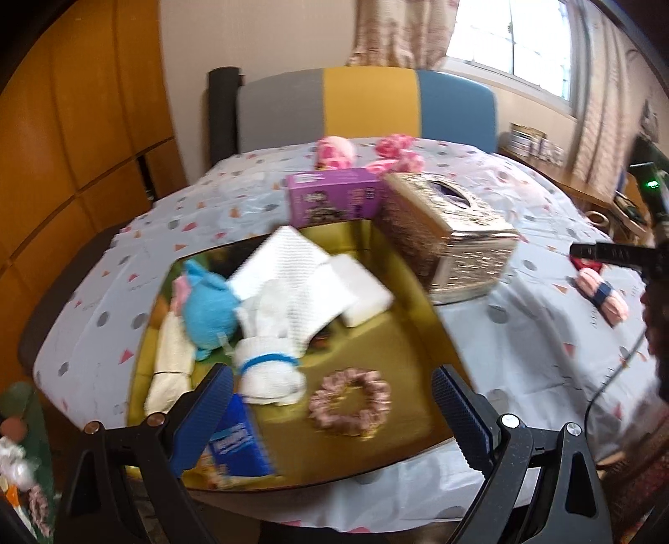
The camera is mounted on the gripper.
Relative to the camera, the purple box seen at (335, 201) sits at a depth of 31.9 centimeters.
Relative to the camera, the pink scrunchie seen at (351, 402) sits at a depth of 21.1 centimeters.
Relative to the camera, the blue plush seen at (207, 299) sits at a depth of 21.7 centimeters.
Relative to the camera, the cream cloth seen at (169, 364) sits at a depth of 20.8 centimeters.
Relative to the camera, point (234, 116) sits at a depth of 91.2 centimeters.
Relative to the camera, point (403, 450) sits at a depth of 17.5 centimeters.
